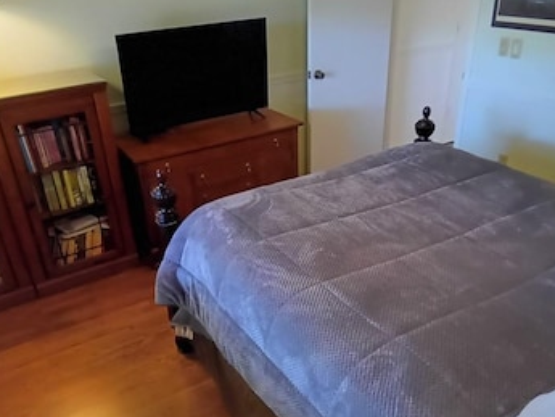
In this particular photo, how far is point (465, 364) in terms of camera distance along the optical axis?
1.21 metres

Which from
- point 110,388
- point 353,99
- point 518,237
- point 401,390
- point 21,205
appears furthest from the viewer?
point 353,99

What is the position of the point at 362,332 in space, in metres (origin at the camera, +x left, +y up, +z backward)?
(-0.22, -0.32, -1.33)

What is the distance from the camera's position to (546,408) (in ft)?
3.04

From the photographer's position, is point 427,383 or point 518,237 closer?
point 427,383

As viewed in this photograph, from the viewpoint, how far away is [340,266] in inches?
63.1

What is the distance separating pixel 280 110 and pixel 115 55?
1.21 metres

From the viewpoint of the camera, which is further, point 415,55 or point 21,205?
point 415,55

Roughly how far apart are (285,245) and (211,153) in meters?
1.33

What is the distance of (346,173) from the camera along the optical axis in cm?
228

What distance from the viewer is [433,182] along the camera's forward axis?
2.16 metres

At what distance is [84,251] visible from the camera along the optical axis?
282cm

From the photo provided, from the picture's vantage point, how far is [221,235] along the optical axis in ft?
6.03

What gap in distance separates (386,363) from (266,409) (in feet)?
1.96

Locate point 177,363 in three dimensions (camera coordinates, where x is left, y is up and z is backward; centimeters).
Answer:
(45, -69, -225)

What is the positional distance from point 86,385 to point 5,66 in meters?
1.66

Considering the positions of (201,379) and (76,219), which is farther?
(76,219)

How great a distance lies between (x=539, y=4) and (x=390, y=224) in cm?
177

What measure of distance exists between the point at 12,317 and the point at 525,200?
2425mm

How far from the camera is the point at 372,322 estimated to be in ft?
4.45

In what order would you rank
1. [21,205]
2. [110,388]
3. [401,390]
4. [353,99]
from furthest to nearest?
1. [353,99]
2. [21,205]
3. [110,388]
4. [401,390]

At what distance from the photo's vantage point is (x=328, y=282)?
1529 millimetres

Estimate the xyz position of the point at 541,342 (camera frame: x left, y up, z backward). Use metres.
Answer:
(-0.65, -0.33, -1.28)
